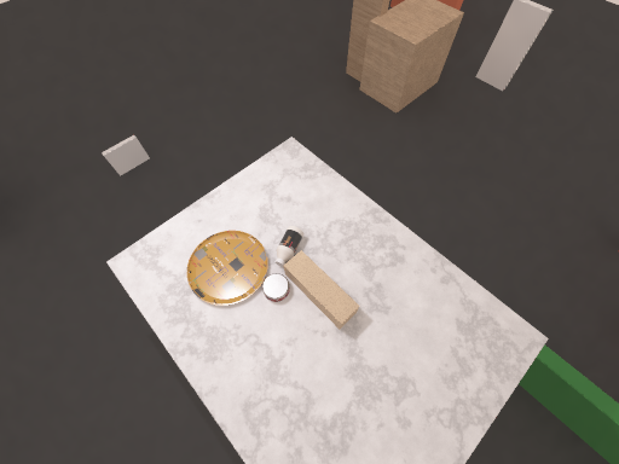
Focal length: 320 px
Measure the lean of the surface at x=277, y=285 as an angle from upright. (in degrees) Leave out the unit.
90
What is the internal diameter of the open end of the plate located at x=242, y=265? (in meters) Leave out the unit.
0.257
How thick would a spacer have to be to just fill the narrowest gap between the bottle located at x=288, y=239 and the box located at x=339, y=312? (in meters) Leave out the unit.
0.015
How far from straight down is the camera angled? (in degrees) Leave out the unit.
29
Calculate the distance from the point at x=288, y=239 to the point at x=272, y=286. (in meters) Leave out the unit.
0.161
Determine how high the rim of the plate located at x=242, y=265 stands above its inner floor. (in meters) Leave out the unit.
0.015
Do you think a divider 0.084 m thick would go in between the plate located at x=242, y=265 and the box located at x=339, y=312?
no
